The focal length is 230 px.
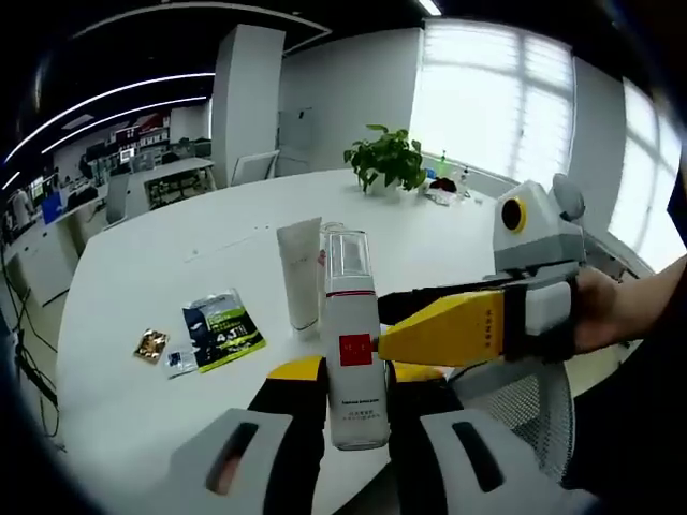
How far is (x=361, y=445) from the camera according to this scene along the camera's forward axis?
0.078 m

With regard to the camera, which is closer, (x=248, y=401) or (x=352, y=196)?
(x=248, y=401)

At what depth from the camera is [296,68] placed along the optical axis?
269.9 centimetres

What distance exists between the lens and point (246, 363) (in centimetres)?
28.1

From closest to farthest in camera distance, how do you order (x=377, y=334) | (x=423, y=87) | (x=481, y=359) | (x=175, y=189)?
(x=481, y=359), (x=377, y=334), (x=423, y=87), (x=175, y=189)

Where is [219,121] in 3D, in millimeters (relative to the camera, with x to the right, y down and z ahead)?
(-1648, -1723, 2177)

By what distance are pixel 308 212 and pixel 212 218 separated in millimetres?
355

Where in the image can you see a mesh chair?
[527, 413]

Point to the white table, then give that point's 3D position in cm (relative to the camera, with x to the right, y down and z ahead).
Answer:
(161,247), at (-55.3, -2.8, 50.3)

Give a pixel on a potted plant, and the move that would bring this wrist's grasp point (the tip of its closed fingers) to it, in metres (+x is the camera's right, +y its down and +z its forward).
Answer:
[386, 161], offset (0.165, -0.452, 0.766)

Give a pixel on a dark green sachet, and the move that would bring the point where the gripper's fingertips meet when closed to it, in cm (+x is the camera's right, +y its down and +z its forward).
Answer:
[222, 327], offset (-20.5, 6.7, 19.6)

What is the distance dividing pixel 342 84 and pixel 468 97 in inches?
64.86

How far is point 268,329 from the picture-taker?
1.116ft

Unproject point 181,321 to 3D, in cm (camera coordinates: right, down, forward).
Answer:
(-30.0, 11.6, 31.6)

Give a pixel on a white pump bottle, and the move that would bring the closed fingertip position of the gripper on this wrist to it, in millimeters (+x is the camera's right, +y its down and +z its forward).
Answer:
(356, 354), offset (7, -5, -25)

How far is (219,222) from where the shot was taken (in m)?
0.665

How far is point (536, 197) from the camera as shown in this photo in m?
0.113

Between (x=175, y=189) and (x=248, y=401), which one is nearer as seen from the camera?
(x=248, y=401)

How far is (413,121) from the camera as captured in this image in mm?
2157

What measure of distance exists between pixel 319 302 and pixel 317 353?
80mm

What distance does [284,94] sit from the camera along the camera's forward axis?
9.964 feet

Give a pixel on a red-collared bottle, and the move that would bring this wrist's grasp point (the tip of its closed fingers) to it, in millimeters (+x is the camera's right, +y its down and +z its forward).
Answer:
(352, 311), offset (5, -24, -16)

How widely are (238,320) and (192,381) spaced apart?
13.8 centimetres
